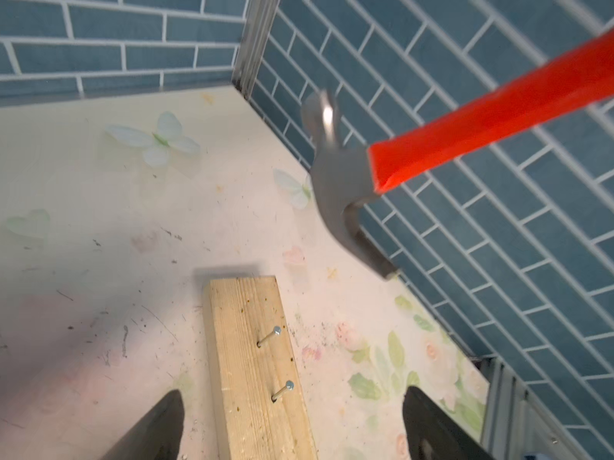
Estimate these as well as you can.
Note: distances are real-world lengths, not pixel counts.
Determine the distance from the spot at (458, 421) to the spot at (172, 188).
Roughly 51.4 centimeters.
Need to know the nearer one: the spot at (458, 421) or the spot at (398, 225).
The spot at (458, 421), it seems.
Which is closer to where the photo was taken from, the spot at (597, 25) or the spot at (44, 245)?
Pretty sure it's the spot at (44, 245).
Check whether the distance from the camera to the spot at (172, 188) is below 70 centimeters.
Yes.
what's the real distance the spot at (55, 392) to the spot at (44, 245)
Somewhere around 13.0 centimeters.
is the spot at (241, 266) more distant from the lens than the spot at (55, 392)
Yes.
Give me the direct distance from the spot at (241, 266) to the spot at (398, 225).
roughly 31.2 centimeters
